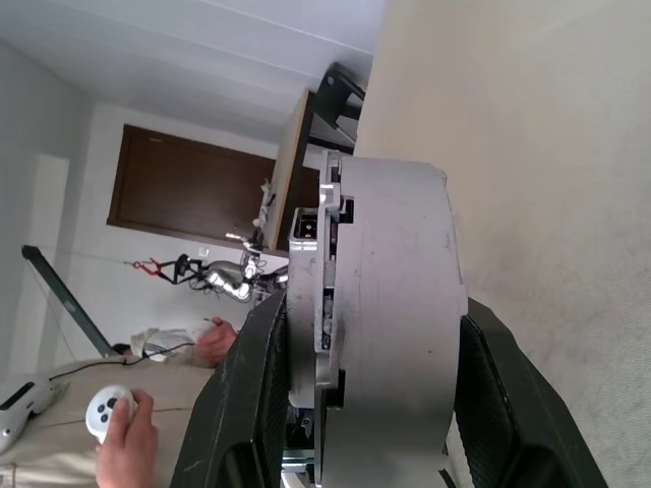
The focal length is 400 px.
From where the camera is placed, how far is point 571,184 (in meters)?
0.240

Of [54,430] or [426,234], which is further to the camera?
[54,430]

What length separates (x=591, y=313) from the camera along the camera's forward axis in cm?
21.1

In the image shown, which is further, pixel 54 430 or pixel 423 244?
pixel 54 430

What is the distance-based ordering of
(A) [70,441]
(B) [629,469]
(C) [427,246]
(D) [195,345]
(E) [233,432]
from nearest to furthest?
(E) [233,432]
(C) [427,246]
(B) [629,469]
(A) [70,441]
(D) [195,345]

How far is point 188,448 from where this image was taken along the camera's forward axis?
0.201ft

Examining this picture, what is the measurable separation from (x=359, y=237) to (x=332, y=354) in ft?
0.078

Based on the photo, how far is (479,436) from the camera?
0.071 meters

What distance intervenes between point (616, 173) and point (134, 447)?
57.5cm

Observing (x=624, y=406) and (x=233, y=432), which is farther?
(x=624, y=406)

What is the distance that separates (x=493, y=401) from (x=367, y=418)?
0.024m

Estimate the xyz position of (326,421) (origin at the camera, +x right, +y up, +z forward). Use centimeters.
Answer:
(0.1, -3.5, 7.8)

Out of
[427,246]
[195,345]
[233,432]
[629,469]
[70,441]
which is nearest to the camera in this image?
[233,432]

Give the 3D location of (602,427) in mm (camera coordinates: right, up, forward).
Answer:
(138, -91, 194)

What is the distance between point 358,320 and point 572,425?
0.126 ft

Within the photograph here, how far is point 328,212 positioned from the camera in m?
0.090

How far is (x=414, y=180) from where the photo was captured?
9.5 centimetres

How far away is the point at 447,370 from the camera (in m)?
0.076

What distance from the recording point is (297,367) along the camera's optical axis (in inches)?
3.29

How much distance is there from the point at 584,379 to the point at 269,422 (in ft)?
0.686

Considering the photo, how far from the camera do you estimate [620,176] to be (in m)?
0.210

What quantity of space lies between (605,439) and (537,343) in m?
0.060

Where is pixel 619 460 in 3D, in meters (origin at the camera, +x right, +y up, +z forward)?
(0.139, -0.102, 0.184)
